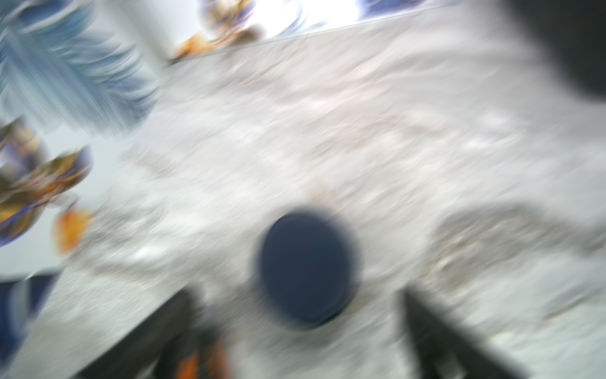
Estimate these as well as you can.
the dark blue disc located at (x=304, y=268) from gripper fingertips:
0.064 m
